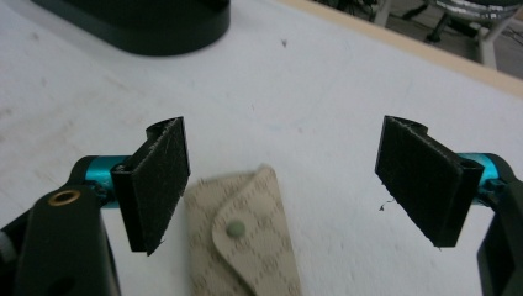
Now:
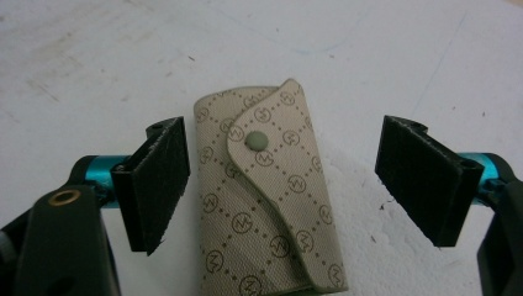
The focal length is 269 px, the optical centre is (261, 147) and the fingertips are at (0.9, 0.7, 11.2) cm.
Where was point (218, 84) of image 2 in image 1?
[204, 164]
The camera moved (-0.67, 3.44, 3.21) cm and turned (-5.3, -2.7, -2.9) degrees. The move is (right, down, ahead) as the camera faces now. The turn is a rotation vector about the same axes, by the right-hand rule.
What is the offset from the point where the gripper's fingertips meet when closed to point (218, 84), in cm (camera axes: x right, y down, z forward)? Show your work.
Match in image 1: (204, 164)
Lens distortion: small
Corrected for the turn = (204, 164) rotated by (5.3, 2.7, 2.9) degrees = (217, 137)
Parallax in y = 137 − 84 = 53 px
Pixels from centre = 137 − 147 = -10 px
Depth = (focal length × move down − pixels from centre × move ahead) ÷ parallax = (269 × 3.44 − (-10) × 3.21) ÷ 53 = (925.36 − (-32.1)) ÷ 53 = 957.46 ÷ 53 = 18.1 cm
Right of the camera = (x − centre x) × depth ÷ focal length = (218 − 261) × 18.1 ÷ 269 = -2.9 cm
Down from the camera = (y − centre y) × depth ÷ focal length = (84 − 147) × 18.1 ÷ 269 = -4.2 cm
From the fingertips = (right, down, depth) − fingertips = (-2.9, -4.2, 18.1) − (0.9, 0.7, 11.2) = (-3.8, -4.9, 6.9) cm
Between the fingers? no
